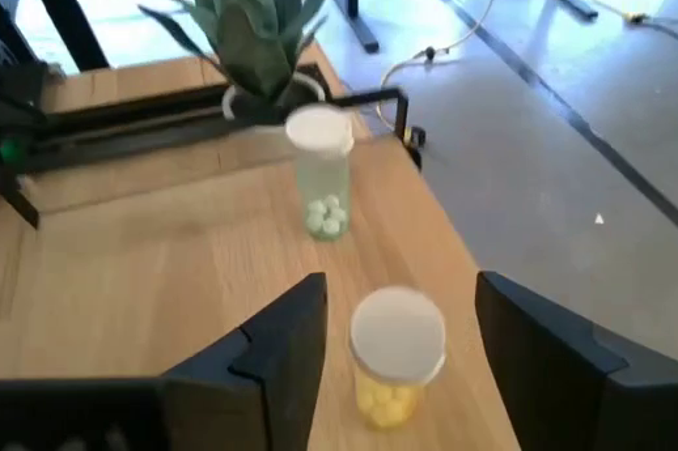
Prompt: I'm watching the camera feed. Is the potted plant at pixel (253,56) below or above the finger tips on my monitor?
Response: above

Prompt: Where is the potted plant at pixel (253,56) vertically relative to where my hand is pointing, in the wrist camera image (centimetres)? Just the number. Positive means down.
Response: -5.7

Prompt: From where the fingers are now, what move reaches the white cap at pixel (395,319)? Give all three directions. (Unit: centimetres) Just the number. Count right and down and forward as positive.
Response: [-0.3, +1.1, +0.2]

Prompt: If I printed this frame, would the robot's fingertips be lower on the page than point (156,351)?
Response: no

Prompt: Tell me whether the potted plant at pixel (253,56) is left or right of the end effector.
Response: left

